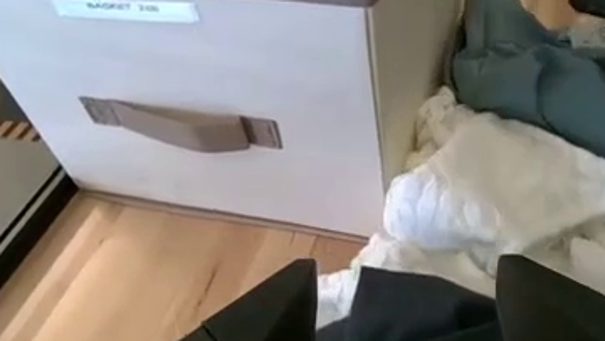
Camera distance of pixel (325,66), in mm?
289 millimeters
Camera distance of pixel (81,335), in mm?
400 millimeters
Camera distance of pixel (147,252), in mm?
441 millimeters
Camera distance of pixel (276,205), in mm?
414 millimeters
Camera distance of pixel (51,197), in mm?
483 millimeters
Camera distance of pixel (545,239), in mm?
278 millimeters
